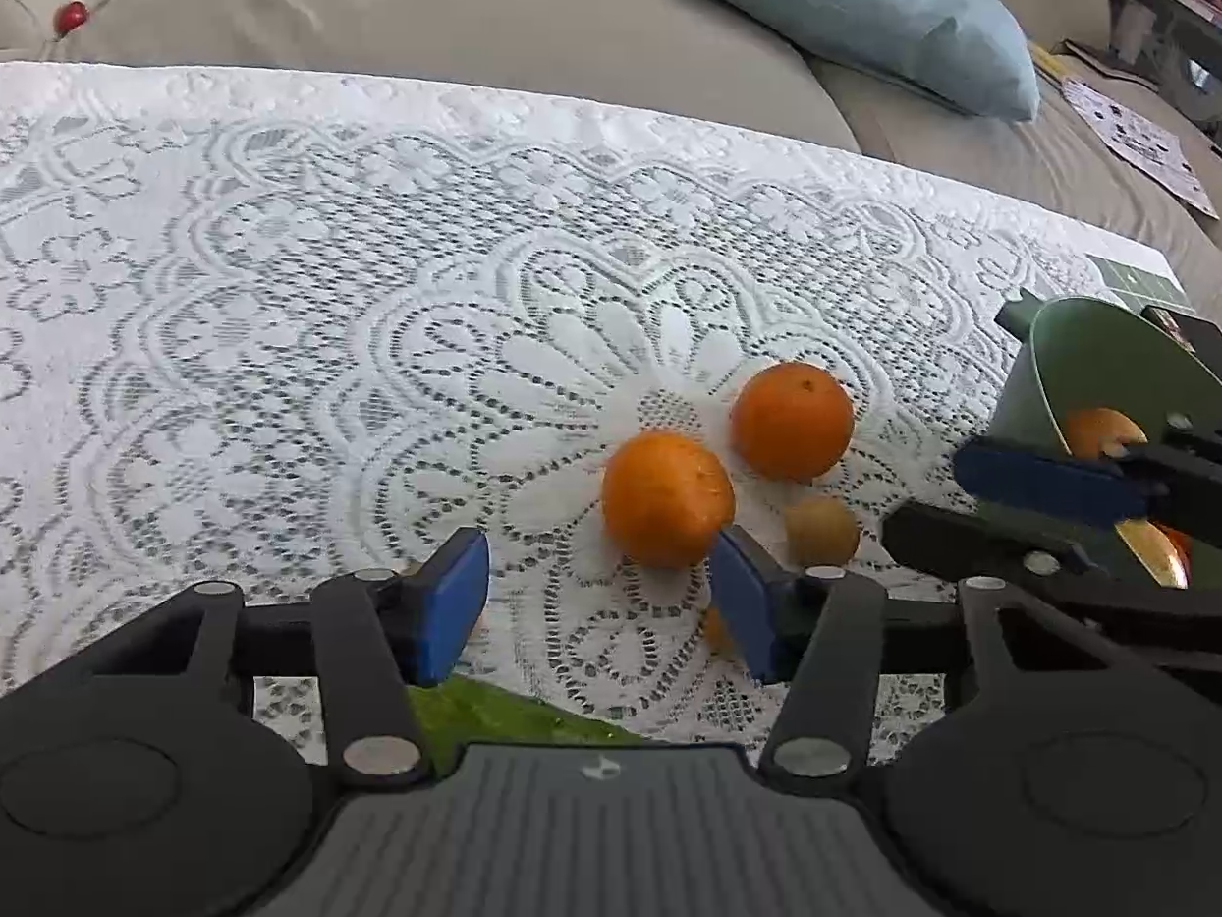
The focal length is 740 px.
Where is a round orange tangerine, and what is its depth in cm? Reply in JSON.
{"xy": [667, 496], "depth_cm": 21.6}
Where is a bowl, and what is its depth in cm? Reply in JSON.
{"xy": [1097, 362], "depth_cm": 30.3}
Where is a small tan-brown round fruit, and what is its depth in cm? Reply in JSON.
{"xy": [822, 529], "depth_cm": 24.6}
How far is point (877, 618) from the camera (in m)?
0.09
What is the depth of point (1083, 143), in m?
0.79
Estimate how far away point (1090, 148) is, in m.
0.79
